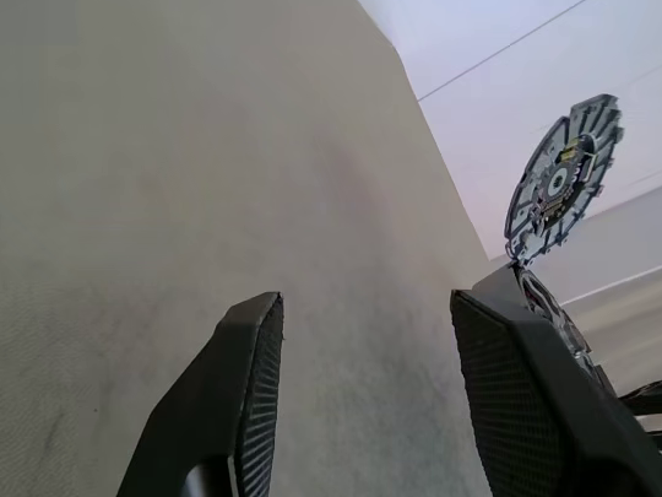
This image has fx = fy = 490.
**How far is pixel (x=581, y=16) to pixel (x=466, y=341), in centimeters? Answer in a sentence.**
Between pixel (x=581, y=16) and pixel (x=466, y=341), the distance is 86.3cm.

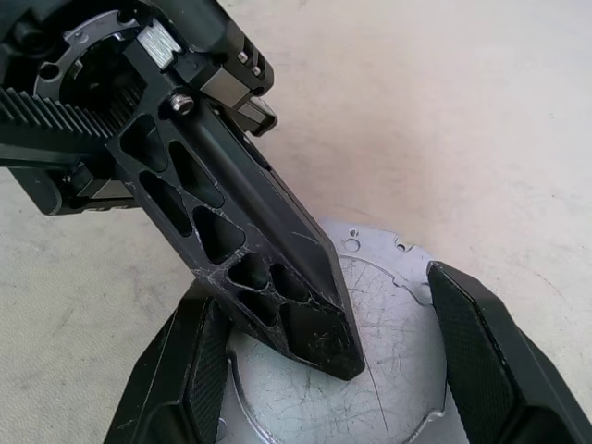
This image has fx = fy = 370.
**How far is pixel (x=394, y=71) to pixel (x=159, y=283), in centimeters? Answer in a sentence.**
Between pixel (x=394, y=71) and pixel (x=159, y=283), the distance is 15.6cm.

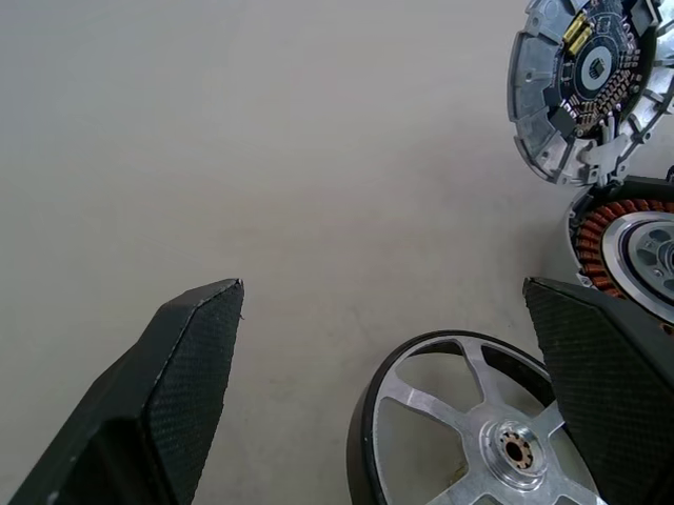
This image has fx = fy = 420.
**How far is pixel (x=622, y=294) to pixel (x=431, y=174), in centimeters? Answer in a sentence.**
Between pixel (x=622, y=294) and pixel (x=431, y=174), the distance is 9.1cm.

